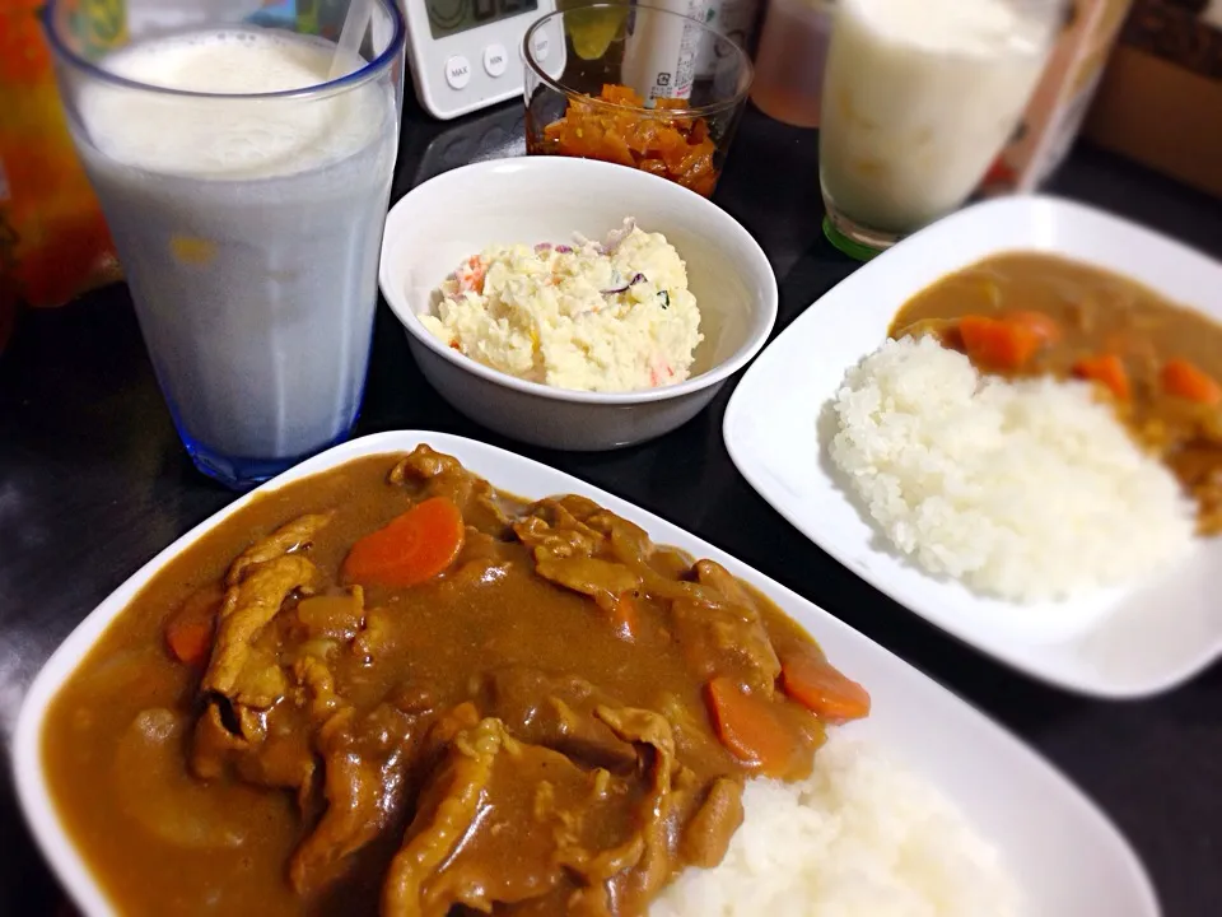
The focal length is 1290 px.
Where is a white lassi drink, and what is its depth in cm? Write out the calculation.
Position in the image: (245, 232)
Endpoints: (214, 29), (283, 461)
Apparent span = sqrt((283 - 214)**2 + (461 - 29)**2) = 437 px
Physical span ~ 11.7 cm
Depth = focal length * physical span / apparent span = 1290 * 11.7 / 437 = 34.5 cm
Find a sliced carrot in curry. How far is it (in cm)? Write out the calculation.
Position in the image: (409, 547)
Endpoints: (344, 578), (461, 520)
Apparent span = sqrt((461 - 344)**2 + (578 - 520)**2) = 131 px
Physical span ~ 3.7 cm
Depth = focal length * physical span / apparent span = 1290 * 3.7 / 131 = 36.4 cm
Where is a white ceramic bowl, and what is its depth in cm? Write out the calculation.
Position in the image: (554, 218)
Endpoints: (382, 248), (772, 325)
Apparent span = sqrt((772 - 382)**2 + (325 - 248)**2) = 398 px
Physical span ~ 14.2 cm
Depth = focal length * physical span / apparent span = 1290 * 14.2 / 398 = 46.0 cm
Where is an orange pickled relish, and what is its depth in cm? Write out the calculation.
Position in the image: (637, 136)
Endpoints: (553, 121), (712, 156)
Apparent span = sqrt((712 - 553)**2 + (156 - 121)**2) = 163 px
Physical span ~ 6.5 cm
Depth = focal length * physical span / apparent span = 1290 * 6.5 / 163 = 51.4 cm
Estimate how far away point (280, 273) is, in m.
0.35
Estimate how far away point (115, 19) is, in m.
0.34
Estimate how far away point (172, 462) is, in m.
0.42
